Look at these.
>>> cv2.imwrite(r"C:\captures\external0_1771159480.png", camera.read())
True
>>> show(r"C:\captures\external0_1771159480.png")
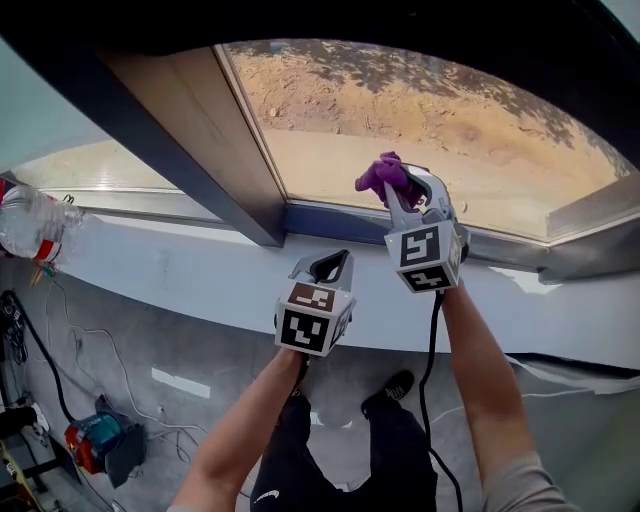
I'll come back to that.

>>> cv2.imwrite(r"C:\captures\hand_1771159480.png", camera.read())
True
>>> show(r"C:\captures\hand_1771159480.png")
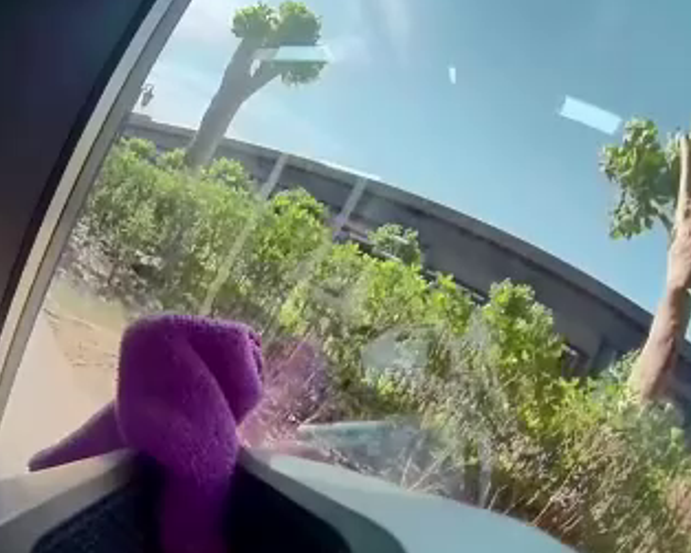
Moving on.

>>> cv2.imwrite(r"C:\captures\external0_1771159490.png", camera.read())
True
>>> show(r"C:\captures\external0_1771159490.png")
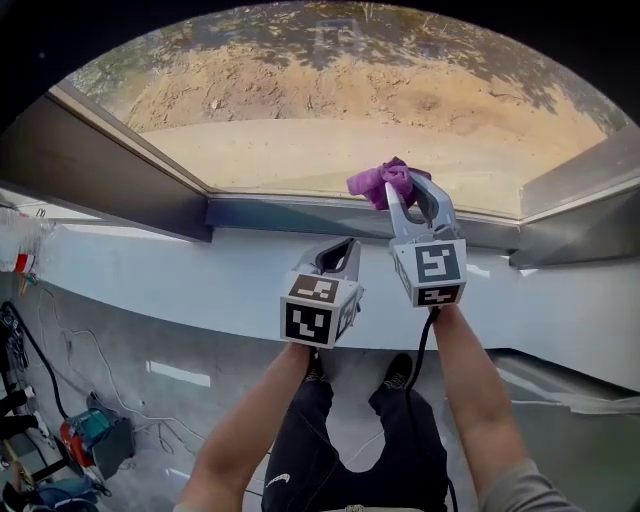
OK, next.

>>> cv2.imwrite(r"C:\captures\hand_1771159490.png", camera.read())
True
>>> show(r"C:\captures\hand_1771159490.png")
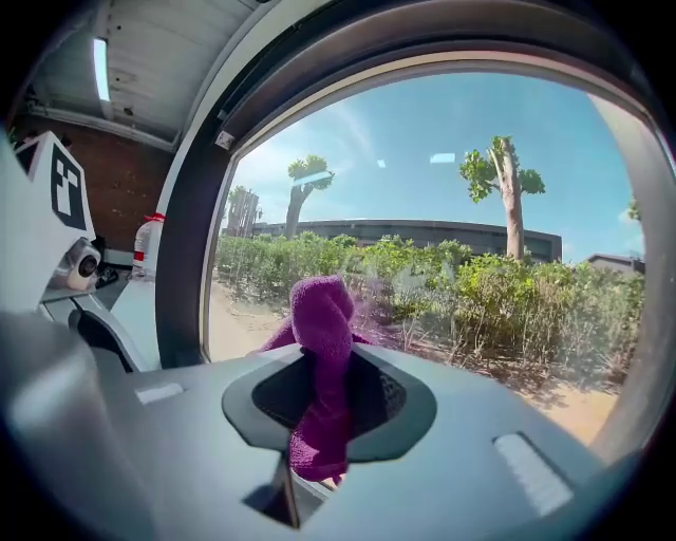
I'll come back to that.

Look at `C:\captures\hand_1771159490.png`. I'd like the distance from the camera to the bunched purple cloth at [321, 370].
Depth: 8.7 cm.

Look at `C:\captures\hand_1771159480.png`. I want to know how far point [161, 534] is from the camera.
Somewhere near 7.3 cm.

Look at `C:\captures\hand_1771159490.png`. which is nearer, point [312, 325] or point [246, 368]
Point [246, 368] is the nearer one.

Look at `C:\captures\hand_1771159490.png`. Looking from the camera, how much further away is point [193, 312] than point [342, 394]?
Close to 24.1 cm.

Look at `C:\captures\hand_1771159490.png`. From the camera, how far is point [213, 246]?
I'd estimate 35.8 cm.

